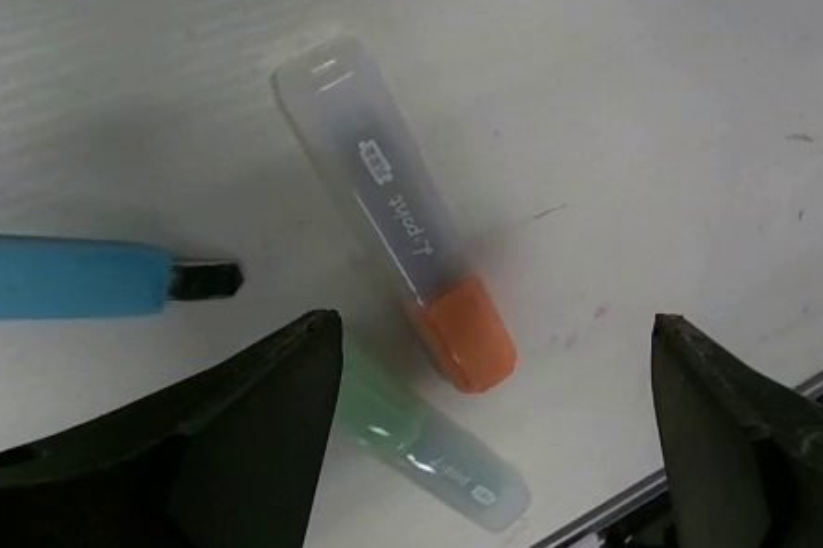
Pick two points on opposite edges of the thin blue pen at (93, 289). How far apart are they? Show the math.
True size ≈ 1.9 cm
Endpoints: (93, 240), (93, 318)
Size in pixels = 318 − 240 = 78 px
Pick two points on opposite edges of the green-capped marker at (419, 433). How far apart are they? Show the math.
True size ≈ 2.3 cm
Endpoints: (391, 467), (439, 411)
Size in pixels = √((439 − 391)² + (467 − 411)²) = 74 px
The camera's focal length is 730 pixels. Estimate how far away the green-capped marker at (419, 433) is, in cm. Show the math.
Depth = focal length × true size / size in pixels = 730 × 2.3 / 74 = 22.7 cm
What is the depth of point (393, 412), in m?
0.221
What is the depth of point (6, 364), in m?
0.169
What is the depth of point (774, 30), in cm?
24.5
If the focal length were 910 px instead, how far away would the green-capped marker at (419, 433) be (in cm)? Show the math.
Depth = focal length × true size / size in pixels = 910 × 2.3 / 74 = 28.3 cm
